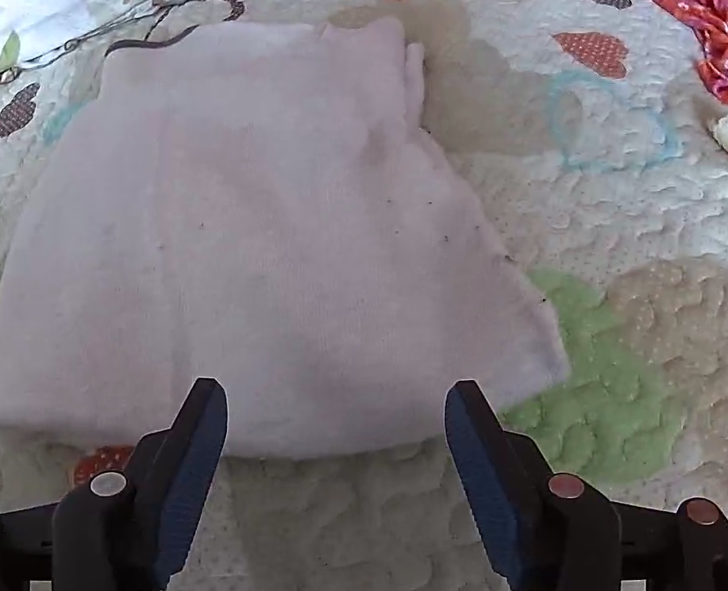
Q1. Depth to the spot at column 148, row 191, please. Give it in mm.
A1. About 185 millimetres

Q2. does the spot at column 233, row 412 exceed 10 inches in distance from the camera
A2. Nope

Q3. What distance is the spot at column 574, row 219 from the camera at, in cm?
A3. About 22.2 centimetres

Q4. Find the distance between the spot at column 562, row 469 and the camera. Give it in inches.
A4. About 6.1 inches

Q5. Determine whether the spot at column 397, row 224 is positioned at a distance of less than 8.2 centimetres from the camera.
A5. Nope

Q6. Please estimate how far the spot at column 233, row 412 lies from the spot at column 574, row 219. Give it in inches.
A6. About 7.0 inches

